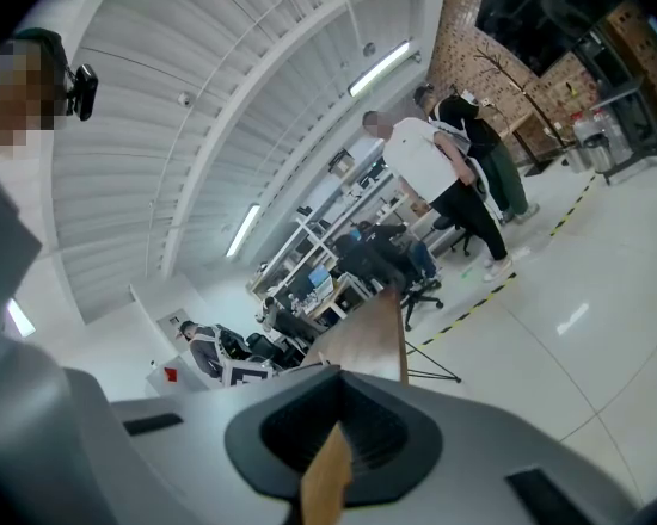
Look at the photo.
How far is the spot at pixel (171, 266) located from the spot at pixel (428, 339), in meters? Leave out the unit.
3.5
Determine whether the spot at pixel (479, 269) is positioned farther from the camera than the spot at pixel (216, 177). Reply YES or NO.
NO
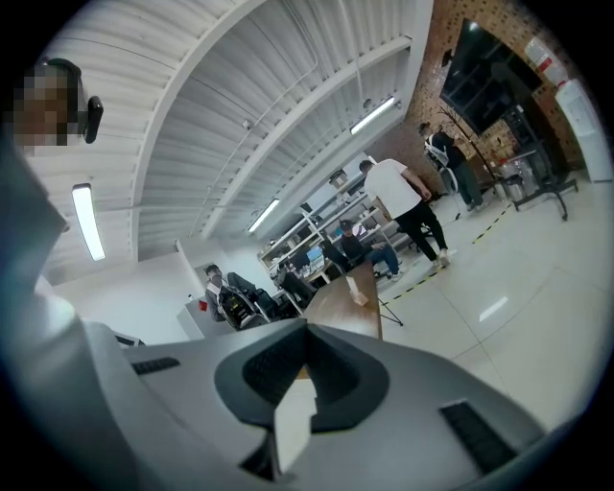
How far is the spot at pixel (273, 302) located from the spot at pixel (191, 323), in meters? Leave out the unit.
2.0
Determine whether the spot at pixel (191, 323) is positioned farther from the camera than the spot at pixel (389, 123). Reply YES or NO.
NO
